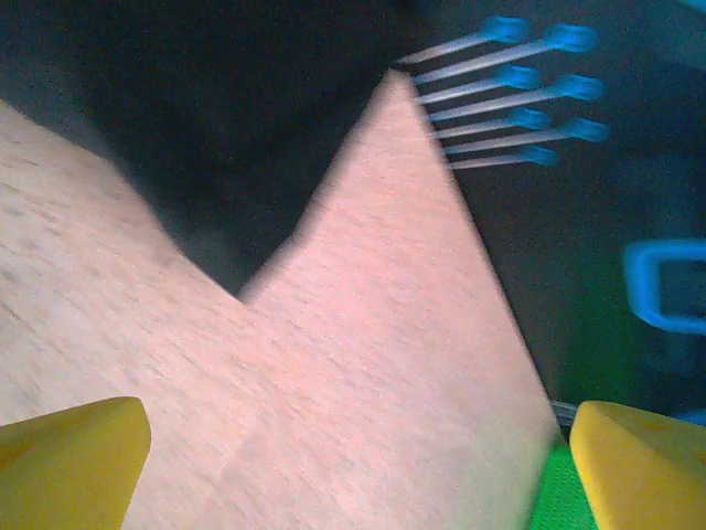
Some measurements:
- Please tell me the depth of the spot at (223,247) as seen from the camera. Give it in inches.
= 7.4
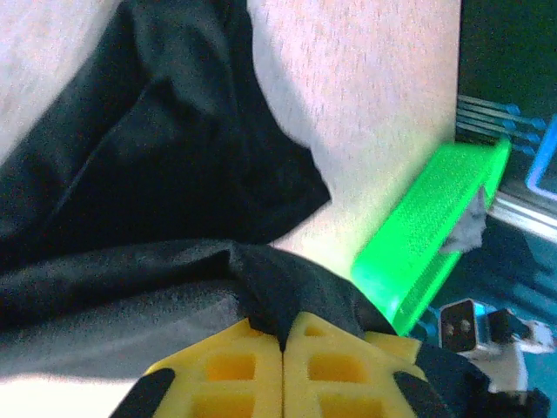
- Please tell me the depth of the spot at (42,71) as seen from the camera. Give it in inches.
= 5.9
